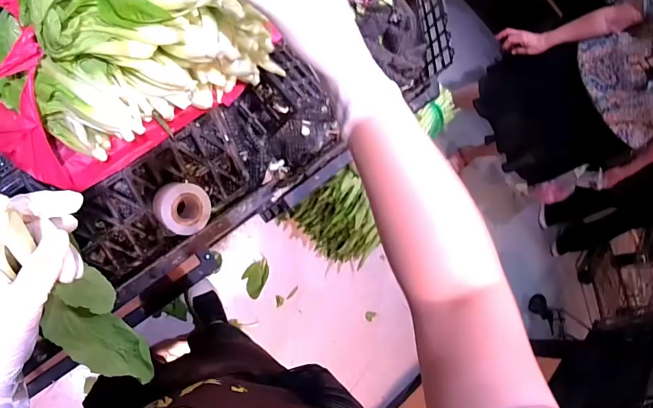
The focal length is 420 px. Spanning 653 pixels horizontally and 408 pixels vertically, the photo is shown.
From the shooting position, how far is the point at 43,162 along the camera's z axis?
37.6 cm

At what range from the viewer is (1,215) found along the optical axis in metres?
0.159

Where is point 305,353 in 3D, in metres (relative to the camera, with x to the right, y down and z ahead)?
(-0.055, 0.489, 1.324)

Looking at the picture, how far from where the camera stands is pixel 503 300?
0.277 metres

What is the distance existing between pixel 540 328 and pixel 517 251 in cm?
40.0

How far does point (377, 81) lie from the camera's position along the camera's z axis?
302 millimetres

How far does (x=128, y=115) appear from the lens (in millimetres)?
370

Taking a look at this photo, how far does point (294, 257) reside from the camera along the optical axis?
1.398 metres

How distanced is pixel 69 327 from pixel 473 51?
7.576 ft

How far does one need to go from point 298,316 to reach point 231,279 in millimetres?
253

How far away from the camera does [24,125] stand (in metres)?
0.344

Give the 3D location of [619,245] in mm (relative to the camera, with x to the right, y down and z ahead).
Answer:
(1862, 220, 2160)

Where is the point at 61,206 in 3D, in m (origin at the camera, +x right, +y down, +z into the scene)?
(-0.156, 0.000, 0.216)

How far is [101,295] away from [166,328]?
1021 millimetres

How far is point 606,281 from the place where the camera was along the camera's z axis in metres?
2.221

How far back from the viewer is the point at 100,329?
0.269 m
